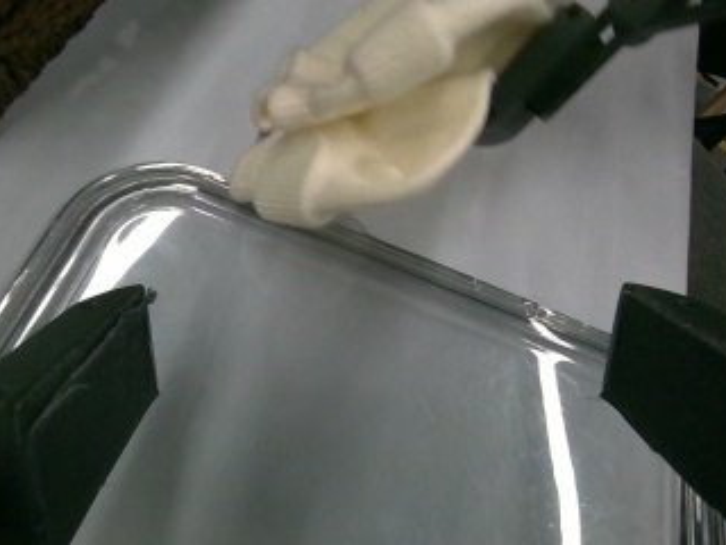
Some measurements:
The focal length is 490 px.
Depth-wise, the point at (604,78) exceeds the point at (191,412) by 10.1 cm.
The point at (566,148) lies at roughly 19.6 cm from the camera.
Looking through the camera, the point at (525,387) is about 15.0 cm away.
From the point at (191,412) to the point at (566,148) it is 16.5 cm.
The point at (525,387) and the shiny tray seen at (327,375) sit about 6.1 cm from each other.
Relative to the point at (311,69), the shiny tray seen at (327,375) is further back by 2.4 cm.
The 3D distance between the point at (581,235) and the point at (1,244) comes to 18.1 cm.
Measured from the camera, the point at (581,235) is 18.1 cm away.
